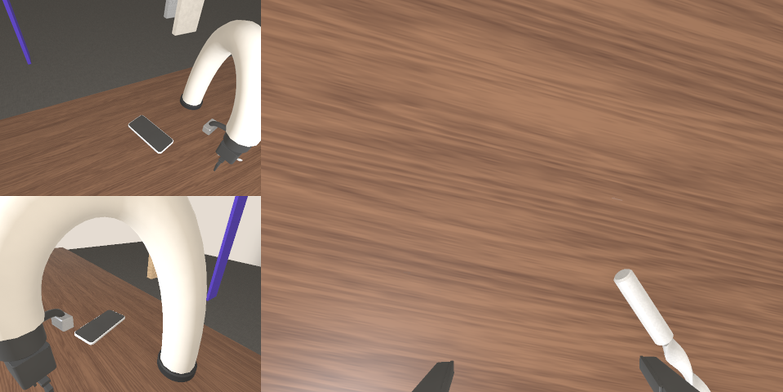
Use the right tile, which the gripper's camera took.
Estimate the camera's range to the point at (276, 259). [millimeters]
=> 123 millimeters or so.
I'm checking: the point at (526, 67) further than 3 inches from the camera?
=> Yes.
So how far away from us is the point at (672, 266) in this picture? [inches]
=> About 5.4 inches.
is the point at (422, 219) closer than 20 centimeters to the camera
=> Yes.
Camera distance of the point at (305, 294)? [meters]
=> Its depth is about 0.125 meters.
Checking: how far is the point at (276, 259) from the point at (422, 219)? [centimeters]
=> Best guess: 5.5 centimeters.
